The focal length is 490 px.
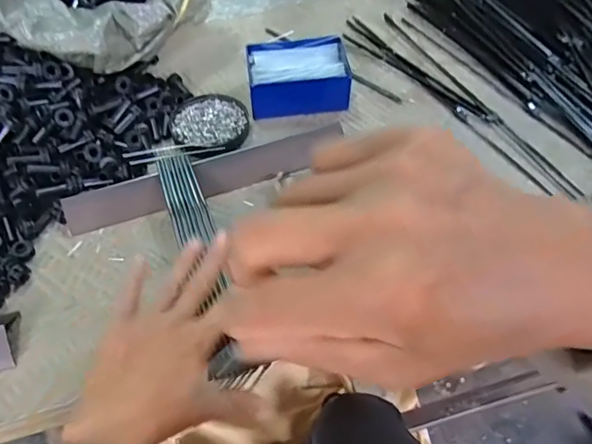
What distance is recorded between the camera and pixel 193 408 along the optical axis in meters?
0.30

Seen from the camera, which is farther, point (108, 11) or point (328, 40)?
point (328, 40)

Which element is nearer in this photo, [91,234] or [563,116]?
[91,234]

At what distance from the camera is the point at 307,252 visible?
0.482 ft

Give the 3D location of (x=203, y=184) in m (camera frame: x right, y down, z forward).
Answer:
(-0.094, -0.037, 0.489)

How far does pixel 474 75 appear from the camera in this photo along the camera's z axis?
1.987ft

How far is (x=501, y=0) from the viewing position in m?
0.66

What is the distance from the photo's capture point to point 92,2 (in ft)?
1.93

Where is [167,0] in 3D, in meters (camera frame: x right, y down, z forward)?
(-0.145, -0.247, 0.550)

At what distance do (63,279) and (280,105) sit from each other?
29.1 centimetres

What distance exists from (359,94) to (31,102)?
1.173ft

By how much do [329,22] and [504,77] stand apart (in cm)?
23.9

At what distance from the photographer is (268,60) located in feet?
1.85

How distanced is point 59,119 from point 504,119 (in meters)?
0.47

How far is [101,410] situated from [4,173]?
28.8cm

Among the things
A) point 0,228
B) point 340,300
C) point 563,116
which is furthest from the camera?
point 563,116

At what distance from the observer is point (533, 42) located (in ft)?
1.97

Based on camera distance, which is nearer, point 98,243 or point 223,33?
point 98,243

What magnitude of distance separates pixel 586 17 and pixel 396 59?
213 mm

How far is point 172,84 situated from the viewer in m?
0.59

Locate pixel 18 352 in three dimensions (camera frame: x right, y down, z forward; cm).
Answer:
(-22.7, 10.6, 38.3)

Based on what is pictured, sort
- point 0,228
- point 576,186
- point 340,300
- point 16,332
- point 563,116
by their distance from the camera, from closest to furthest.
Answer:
point 340,300
point 16,332
point 0,228
point 576,186
point 563,116

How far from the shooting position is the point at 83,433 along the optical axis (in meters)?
0.27
